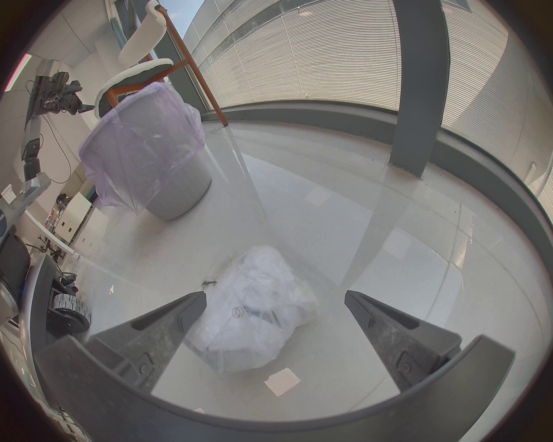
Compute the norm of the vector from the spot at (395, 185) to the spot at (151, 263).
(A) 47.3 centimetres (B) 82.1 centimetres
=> A
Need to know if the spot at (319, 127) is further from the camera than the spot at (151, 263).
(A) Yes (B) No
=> A
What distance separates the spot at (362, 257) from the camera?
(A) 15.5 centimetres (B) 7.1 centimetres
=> A
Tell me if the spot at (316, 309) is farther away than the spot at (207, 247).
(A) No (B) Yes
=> A
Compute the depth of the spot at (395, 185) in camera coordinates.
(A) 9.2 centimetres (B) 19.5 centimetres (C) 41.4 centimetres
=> B
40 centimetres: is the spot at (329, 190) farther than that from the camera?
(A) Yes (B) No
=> B
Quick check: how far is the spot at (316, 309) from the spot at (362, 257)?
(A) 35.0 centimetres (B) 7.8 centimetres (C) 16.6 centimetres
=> B
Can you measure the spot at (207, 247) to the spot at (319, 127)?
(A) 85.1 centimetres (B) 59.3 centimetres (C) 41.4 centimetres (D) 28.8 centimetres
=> C
